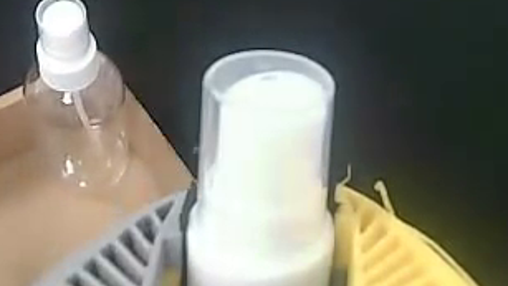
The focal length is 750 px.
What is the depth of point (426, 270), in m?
0.107
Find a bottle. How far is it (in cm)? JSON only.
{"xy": [73, 88], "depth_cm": 32.1}
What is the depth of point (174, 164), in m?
0.376
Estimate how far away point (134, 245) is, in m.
0.116
